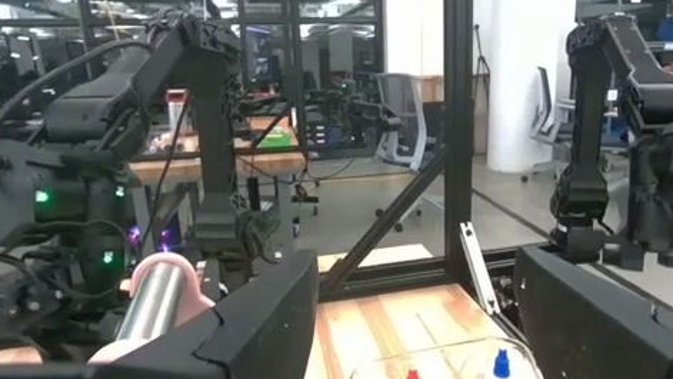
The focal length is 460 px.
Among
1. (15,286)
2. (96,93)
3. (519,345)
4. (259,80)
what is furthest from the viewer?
(259,80)

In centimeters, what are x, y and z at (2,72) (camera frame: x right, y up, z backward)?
(-282.5, 99.6, -416.1)

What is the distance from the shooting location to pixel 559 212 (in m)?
0.817

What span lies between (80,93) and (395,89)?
2811 mm

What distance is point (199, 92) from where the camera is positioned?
2.131 ft

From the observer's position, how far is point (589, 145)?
0.729 metres

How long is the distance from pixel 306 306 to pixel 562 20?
468.1 centimetres

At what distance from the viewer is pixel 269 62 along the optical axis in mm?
3466

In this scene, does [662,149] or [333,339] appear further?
[333,339]

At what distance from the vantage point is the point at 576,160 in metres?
0.749

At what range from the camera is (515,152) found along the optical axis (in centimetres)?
424.7

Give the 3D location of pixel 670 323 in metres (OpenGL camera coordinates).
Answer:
(0.049, -0.020, -0.064)

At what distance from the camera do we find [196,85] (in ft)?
2.122

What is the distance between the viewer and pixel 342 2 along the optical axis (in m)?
4.224

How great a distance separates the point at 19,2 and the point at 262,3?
207.2 cm

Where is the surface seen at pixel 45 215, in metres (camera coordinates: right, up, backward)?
(-0.215, -0.019, -0.363)

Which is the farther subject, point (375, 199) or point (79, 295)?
point (375, 199)

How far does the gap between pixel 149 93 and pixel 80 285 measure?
197 mm

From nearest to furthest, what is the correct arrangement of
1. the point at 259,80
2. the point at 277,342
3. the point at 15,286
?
the point at 277,342 → the point at 15,286 → the point at 259,80

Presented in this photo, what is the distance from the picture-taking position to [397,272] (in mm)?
796

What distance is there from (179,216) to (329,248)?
3.026 ft

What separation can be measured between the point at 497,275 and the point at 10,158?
692 millimetres

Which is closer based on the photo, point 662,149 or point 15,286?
point 15,286
